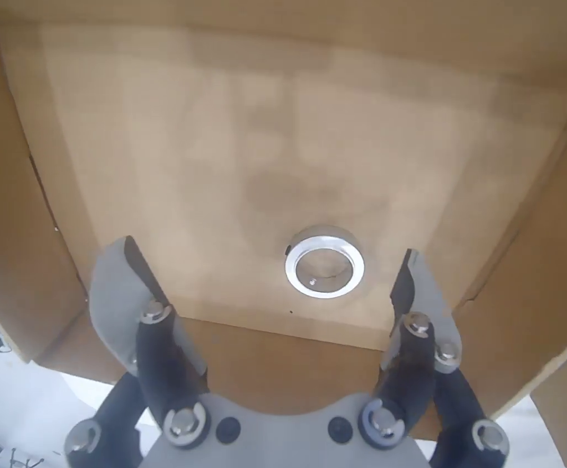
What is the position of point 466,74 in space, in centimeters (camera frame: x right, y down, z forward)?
(8.5, -7.5, 11.9)

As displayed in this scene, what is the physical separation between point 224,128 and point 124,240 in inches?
3.21

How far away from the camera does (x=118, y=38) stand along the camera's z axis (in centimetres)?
13.4

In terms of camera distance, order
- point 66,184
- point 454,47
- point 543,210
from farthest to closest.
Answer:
1. point 66,184
2. point 543,210
3. point 454,47

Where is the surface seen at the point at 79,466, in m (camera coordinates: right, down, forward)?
(-0.052, 0.059, 0.061)

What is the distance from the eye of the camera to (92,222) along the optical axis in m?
0.197

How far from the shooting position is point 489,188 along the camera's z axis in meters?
0.142

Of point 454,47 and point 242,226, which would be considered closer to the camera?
point 454,47

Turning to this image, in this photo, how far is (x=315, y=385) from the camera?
0.627 ft

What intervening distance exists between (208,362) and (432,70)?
230 mm

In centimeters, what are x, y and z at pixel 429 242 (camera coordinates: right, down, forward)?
(9.2, 0.5, 16.4)

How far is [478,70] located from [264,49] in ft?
0.330

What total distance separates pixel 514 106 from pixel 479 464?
0.149 metres

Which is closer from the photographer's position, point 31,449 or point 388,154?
point 388,154

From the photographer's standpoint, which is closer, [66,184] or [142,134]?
[142,134]

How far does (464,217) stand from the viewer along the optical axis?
0.500ft

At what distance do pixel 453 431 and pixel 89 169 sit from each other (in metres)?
0.230

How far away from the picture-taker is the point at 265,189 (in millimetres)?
165

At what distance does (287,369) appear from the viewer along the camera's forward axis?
7.86 inches

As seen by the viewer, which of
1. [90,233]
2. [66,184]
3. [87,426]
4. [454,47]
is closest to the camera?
[87,426]

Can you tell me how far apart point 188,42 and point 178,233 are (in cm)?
11.5

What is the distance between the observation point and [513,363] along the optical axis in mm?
132

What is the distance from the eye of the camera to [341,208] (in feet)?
0.535
